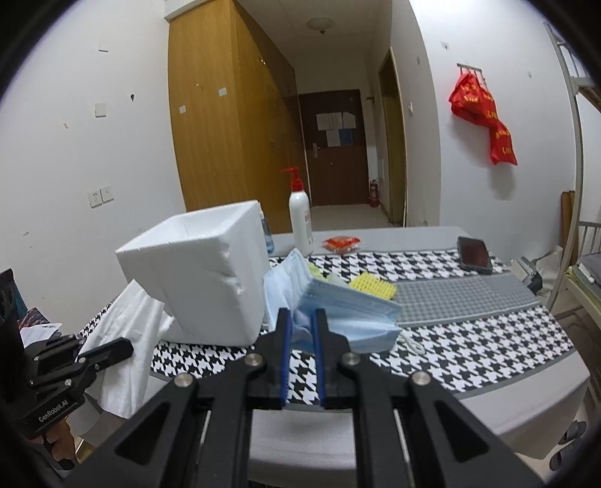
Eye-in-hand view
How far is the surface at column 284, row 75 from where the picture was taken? 245.7 centimeters
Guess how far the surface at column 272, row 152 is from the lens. 205.1 centimeters
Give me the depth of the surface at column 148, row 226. 128.7 centimeters
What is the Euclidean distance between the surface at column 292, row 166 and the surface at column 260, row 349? 300.0 centimeters
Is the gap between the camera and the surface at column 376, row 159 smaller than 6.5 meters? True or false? true
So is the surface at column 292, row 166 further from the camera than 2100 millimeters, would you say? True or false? true
